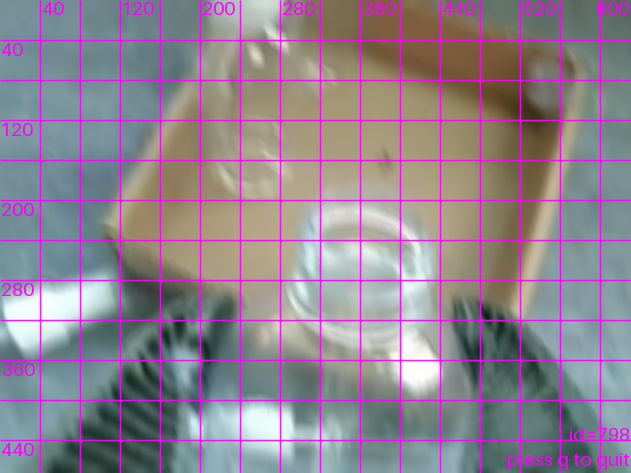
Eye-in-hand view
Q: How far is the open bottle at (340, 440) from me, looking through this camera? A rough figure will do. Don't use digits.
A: eleven centimetres
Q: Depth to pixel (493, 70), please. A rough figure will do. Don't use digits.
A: thirty-three centimetres
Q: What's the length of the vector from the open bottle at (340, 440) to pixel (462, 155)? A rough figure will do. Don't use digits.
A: twenty-five centimetres
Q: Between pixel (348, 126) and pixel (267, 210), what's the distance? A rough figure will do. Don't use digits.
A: six centimetres
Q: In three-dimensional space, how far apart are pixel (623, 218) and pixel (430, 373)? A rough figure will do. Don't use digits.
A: twenty-five centimetres
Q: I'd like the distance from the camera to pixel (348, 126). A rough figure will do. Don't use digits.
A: thirty-four centimetres
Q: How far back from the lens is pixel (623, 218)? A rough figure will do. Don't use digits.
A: thirty-three centimetres
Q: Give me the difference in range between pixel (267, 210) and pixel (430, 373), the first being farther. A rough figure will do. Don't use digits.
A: twenty-one centimetres
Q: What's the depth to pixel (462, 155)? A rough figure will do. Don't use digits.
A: thirty-four centimetres
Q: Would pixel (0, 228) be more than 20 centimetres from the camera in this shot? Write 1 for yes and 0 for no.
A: 1
